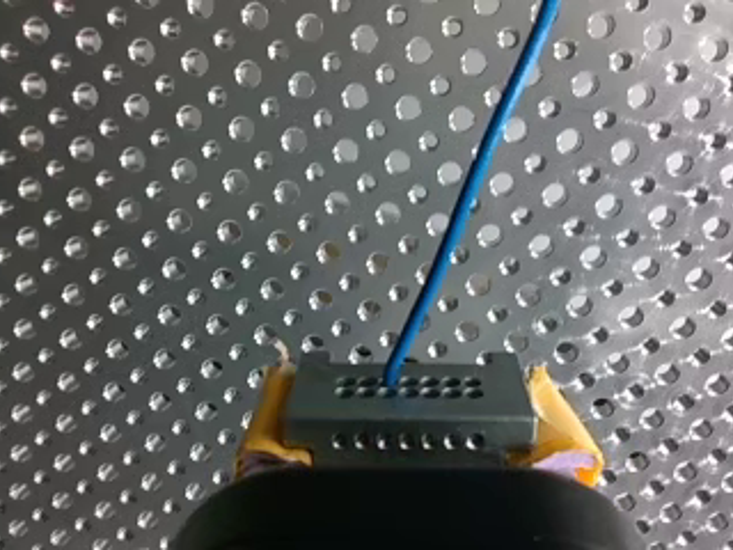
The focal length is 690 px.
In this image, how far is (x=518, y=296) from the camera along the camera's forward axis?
269mm

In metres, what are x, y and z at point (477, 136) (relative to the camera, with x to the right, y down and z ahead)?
(0.041, -0.051, 0.254)

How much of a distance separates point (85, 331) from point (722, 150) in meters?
0.259

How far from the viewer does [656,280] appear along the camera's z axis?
259 mm

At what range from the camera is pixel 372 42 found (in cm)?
25.1

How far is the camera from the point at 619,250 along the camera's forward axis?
0.848 ft

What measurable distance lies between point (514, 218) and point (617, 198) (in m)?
0.038

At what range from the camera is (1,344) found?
0.989 ft

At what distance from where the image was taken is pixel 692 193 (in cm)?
25.3

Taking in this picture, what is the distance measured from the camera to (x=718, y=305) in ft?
0.861

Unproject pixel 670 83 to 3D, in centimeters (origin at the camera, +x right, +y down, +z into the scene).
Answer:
(10.7, -6.7, 24.1)

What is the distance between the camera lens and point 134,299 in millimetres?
287

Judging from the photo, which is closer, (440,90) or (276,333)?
(440,90)

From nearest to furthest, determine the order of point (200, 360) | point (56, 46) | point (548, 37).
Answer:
1. point (548, 37)
2. point (56, 46)
3. point (200, 360)

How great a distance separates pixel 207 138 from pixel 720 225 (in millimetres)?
196

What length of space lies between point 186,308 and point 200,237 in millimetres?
31

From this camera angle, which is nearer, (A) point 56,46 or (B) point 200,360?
(A) point 56,46
